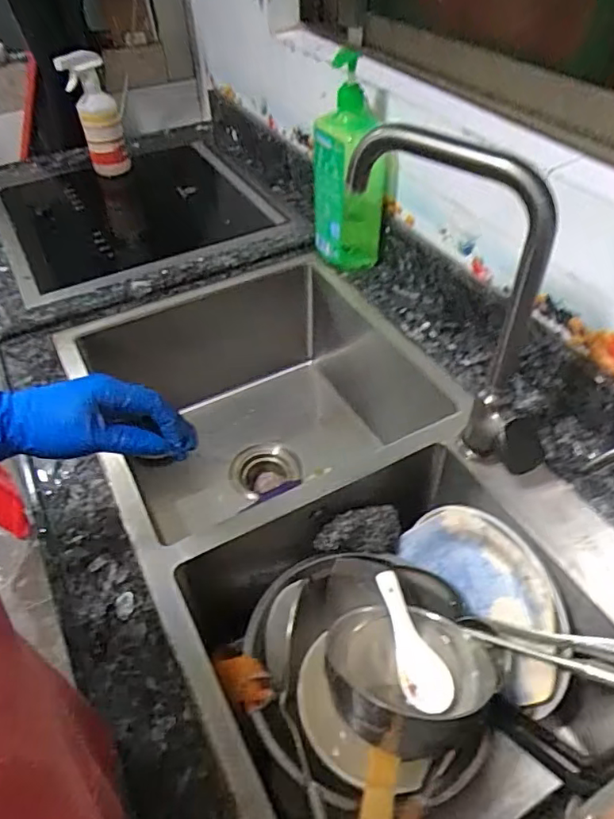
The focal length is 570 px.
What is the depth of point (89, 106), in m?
0.952
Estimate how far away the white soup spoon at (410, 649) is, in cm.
55.3
